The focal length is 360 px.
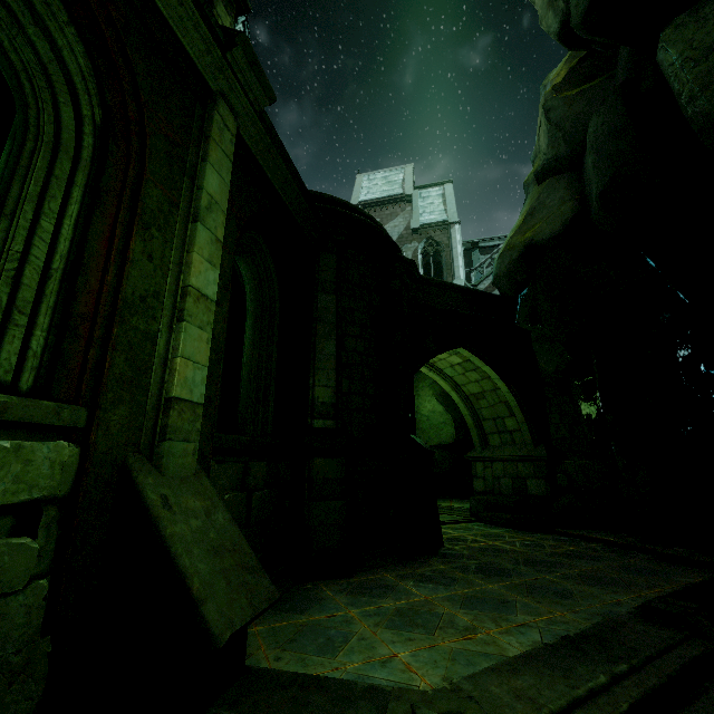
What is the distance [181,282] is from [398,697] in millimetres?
4366

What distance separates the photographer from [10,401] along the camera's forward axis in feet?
8.11

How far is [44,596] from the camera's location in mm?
2504

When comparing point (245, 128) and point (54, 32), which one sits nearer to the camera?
point (54, 32)

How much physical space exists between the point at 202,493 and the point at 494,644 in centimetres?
347

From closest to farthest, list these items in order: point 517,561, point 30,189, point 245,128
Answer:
point 30,189, point 245,128, point 517,561

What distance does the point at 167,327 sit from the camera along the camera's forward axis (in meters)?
3.77

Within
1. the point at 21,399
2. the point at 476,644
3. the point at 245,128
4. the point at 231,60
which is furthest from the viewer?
the point at 245,128

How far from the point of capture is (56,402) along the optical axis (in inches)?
113

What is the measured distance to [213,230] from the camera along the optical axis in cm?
443

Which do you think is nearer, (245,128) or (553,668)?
(553,668)

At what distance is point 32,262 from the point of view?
9.97 feet

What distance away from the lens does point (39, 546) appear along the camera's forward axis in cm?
258

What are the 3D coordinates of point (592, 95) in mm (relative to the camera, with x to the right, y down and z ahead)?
(6707, -7437, 10148)

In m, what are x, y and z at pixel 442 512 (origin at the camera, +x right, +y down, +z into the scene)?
(3.25, 5.93, 13.61)

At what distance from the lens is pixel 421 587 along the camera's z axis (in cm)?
555

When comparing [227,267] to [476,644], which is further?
[227,267]

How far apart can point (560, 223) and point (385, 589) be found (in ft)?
34.1

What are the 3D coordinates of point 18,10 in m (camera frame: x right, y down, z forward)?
(-2.92, -2.99, 3.08)

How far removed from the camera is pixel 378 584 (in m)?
5.71

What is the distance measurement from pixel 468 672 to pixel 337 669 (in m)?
1.21

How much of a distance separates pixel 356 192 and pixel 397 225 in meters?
5.77

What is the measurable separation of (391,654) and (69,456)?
351 cm
